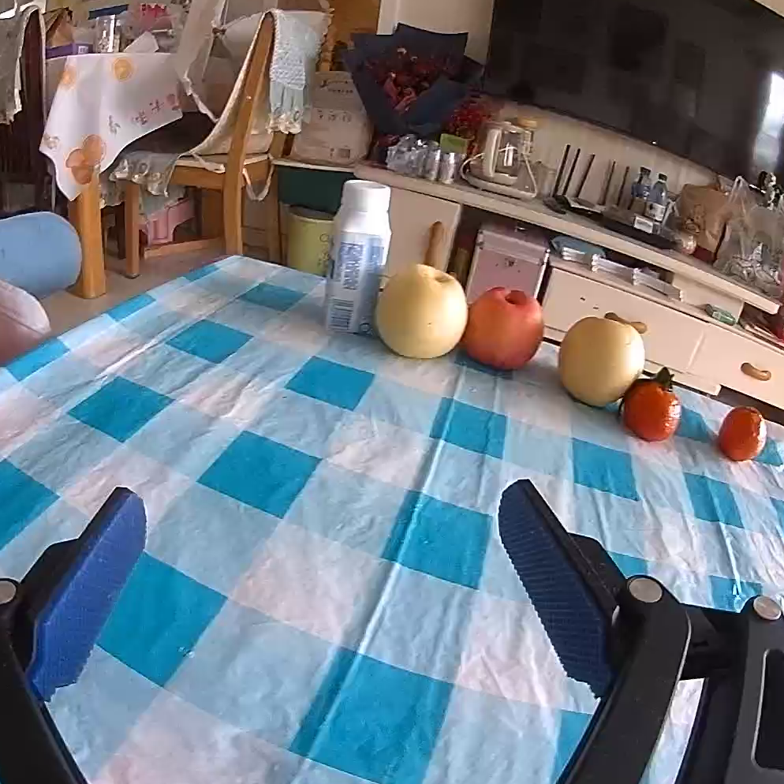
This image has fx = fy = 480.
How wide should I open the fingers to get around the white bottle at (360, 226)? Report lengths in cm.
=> 4.9
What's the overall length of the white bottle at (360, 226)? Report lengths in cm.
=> 13.5
